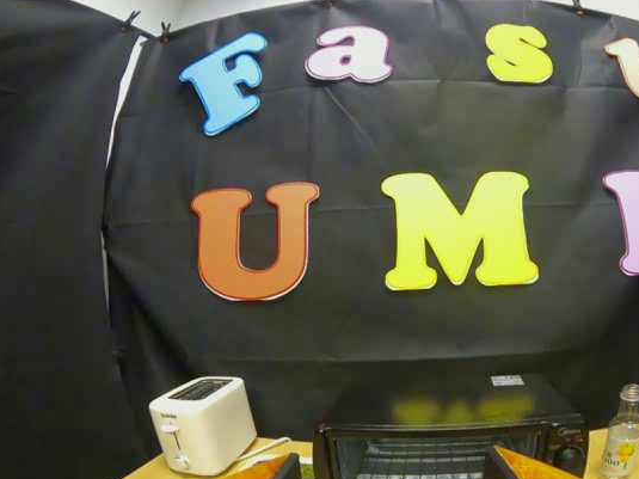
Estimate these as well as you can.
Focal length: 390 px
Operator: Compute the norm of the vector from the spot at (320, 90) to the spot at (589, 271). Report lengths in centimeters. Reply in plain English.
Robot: The spot at (320, 90) and the spot at (589, 271) are 78.5 centimeters apart.
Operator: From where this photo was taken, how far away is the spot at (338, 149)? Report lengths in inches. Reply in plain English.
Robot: In camera coordinates, the spot at (338, 149) has a depth of 33.6 inches.
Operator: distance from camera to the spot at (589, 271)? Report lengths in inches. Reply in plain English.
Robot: The distance from the camera to the spot at (589, 271) is 25.8 inches.
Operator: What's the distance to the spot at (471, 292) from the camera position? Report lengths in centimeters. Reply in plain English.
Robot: The spot at (471, 292) appears at a camera distance of 72.5 centimeters.
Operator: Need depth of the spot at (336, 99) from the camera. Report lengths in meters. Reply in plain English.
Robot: In camera coordinates, the spot at (336, 99) has a depth of 0.873 meters.
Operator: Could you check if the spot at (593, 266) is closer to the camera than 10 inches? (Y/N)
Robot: N
